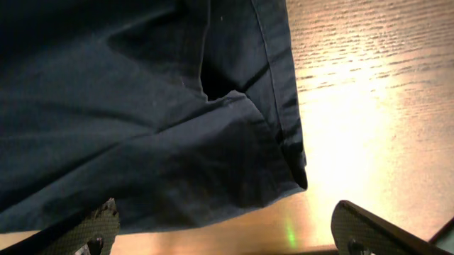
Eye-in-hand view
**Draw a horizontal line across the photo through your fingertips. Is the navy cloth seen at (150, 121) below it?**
no

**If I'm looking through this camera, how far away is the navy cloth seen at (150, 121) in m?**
0.165 m

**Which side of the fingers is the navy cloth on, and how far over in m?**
0.054 m left

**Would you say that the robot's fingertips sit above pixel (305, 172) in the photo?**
no

